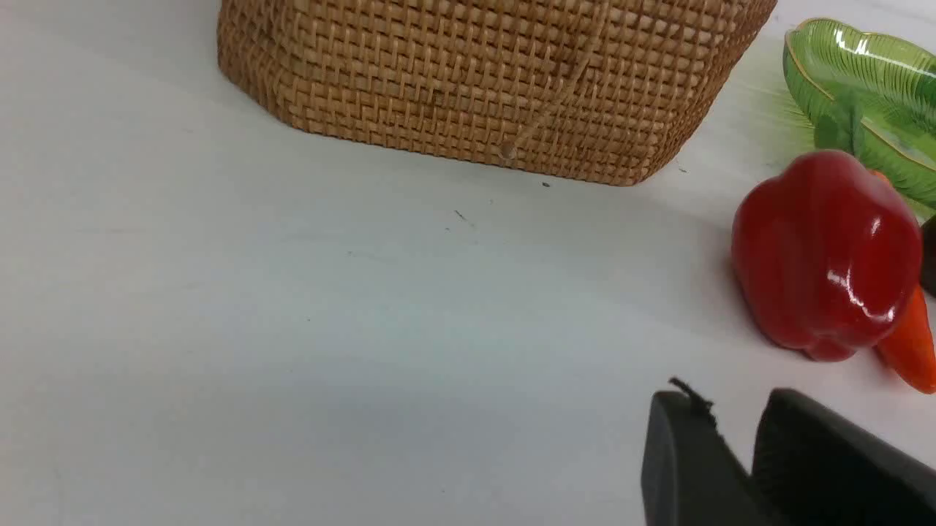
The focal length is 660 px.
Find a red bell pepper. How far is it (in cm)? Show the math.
Location: (827, 252)
Edges: (770, 178), (883, 338)
Span in the image = √((883 - 770)² + (338 - 178)²) = 196 px
Actual span ≈ 9.0 cm
Depth = focal length × actual span / span in the image = 660 × 9.0 / 196 = 30.3 cm
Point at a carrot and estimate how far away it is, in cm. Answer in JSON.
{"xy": [910, 342], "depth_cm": 31.2}
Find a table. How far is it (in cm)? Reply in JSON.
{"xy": [292, 329], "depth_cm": 23.8}
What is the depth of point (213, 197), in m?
0.27
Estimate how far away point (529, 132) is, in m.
0.33
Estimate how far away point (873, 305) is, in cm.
28.6
